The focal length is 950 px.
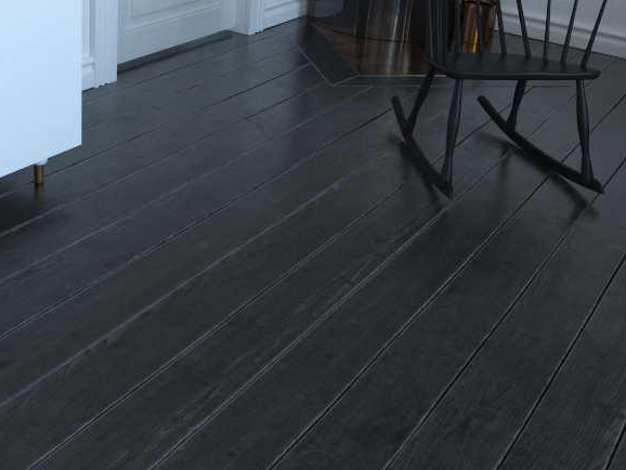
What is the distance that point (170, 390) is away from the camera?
6.50ft

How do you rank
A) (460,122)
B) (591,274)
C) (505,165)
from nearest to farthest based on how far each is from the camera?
(591,274) → (505,165) → (460,122)

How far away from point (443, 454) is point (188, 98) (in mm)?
2018

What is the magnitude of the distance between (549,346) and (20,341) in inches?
46.9

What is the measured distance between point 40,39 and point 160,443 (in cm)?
118

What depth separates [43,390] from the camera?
195 centimetres

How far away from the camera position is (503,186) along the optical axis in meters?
3.06

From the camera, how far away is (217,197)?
2.80 m

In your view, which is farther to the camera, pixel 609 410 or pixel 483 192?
pixel 483 192

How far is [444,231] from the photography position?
8.99 feet

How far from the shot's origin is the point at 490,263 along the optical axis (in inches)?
102

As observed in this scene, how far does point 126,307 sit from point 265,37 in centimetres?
239

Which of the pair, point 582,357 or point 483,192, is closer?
point 582,357

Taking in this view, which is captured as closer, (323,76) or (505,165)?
(505,165)

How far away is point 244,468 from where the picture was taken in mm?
1801

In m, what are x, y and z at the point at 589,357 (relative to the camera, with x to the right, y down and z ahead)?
(0.63, 0.28, 2.23)

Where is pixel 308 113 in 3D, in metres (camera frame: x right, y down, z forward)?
(-0.02, -0.45, 3.50)

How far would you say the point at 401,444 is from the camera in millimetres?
1902

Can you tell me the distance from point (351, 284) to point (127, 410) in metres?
0.72

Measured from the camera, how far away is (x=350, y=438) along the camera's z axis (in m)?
1.90

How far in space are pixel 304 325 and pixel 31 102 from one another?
3.16 feet

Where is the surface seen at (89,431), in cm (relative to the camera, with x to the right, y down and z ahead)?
(-42, 37, 185)

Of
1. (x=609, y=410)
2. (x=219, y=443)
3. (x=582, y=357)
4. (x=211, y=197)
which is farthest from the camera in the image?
(x=211, y=197)
